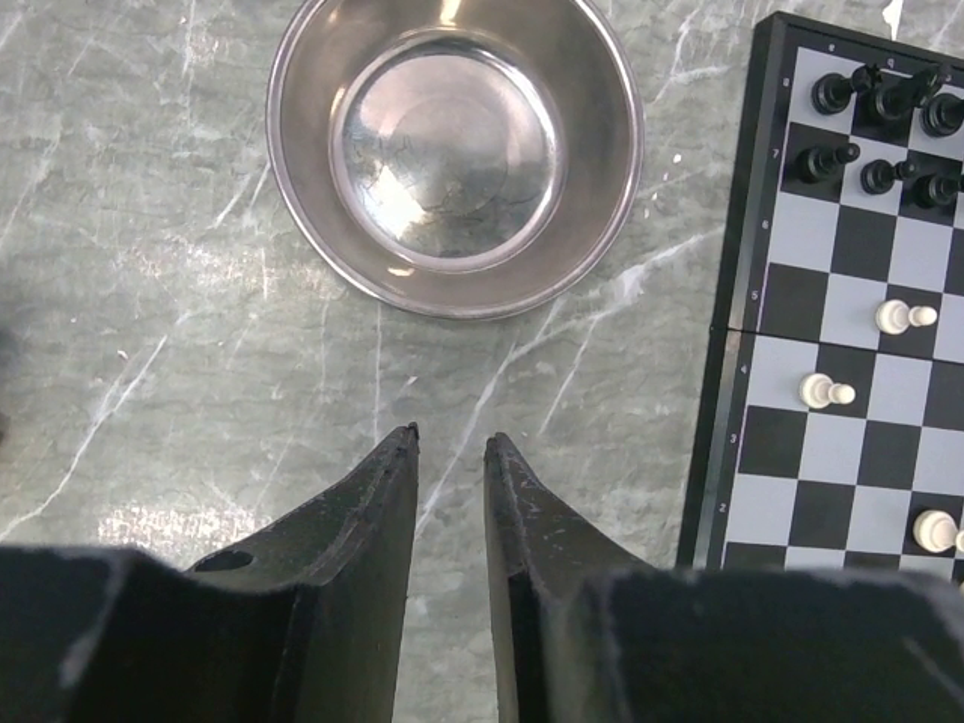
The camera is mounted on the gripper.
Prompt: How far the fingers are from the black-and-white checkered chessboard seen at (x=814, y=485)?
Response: 22.6 cm.

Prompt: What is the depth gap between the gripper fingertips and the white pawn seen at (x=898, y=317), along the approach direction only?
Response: 12.5 cm.

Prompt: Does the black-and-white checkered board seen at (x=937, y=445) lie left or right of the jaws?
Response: Right.

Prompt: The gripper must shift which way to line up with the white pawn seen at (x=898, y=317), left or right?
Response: Right.

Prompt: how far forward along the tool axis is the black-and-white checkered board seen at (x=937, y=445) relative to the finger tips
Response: 8.9 cm.

